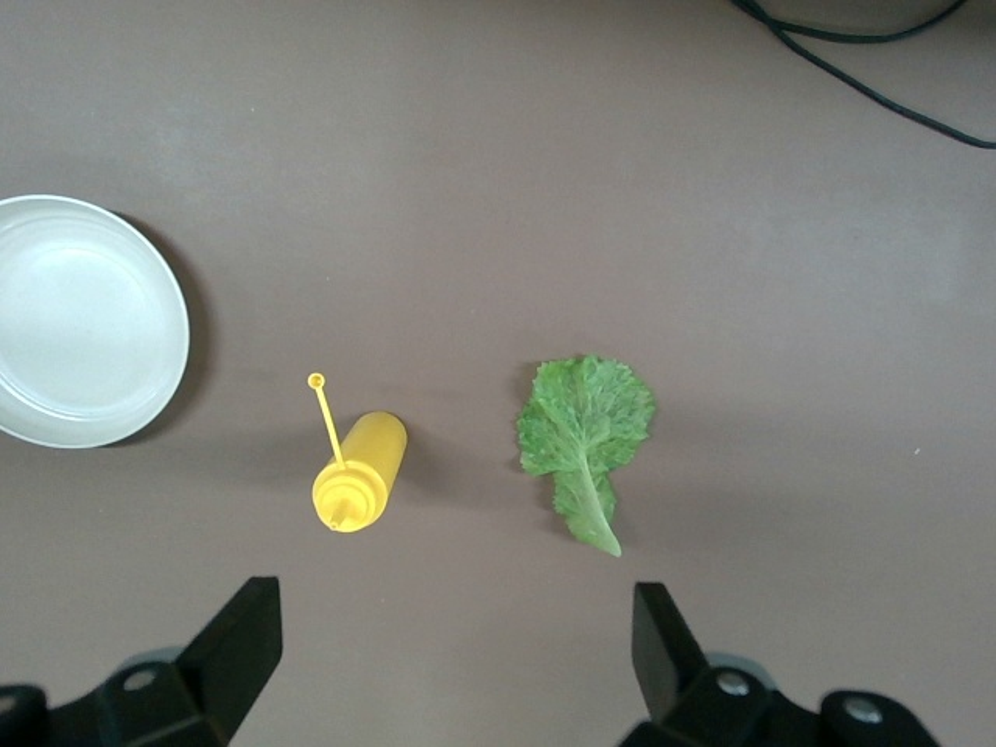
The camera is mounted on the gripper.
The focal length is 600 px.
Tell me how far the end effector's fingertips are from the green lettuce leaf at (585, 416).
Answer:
14.0 inches
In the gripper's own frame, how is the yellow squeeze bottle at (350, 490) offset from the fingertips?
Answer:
3.2 inches to the left; 1.4 inches down; 8.1 inches forward
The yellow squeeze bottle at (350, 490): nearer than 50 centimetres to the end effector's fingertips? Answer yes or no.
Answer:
Yes
